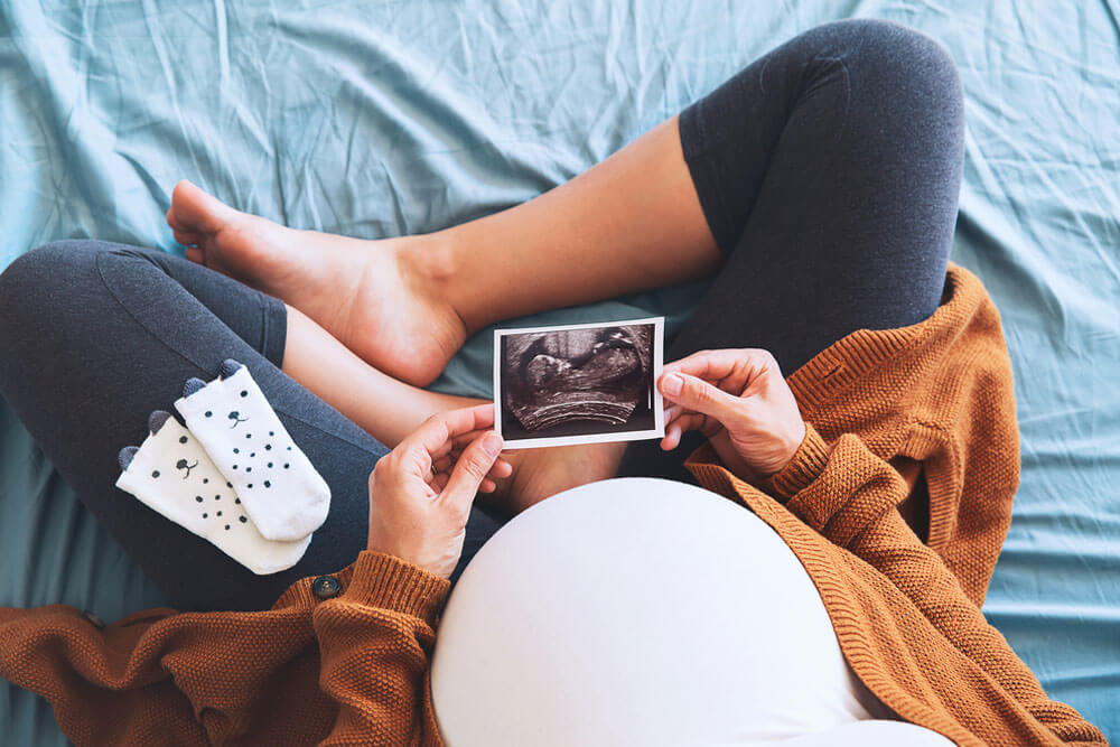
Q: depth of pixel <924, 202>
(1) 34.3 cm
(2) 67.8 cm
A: 2
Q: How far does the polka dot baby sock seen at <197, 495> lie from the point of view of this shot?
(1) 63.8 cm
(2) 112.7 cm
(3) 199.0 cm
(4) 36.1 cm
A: 1
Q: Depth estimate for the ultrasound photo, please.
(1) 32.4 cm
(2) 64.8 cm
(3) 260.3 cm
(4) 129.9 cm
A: 2
